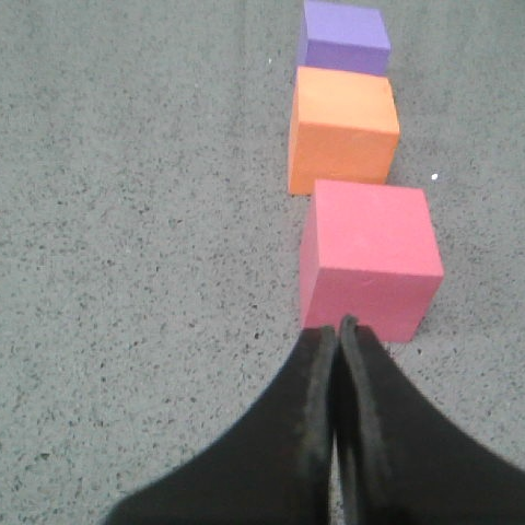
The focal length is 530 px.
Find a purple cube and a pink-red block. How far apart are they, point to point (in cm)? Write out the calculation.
Purple cube: pixel (342, 37), depth ≈ 38.6 cm
Pink-red block: pixel (370, 252), depth ≈ 24.9 cm
Offset across the image ≈ 15.1 cm
Depth offset = 38.6 − 24.9 = 13.7 cm
Total distance = √(offset across the image² + depth offset²) = √(15.1² + 13.7²) = 20.4 cm
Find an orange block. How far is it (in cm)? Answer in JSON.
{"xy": [346, 128], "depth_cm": 31.5}
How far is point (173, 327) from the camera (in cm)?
27.3
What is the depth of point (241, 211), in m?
0.34
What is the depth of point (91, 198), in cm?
32.1
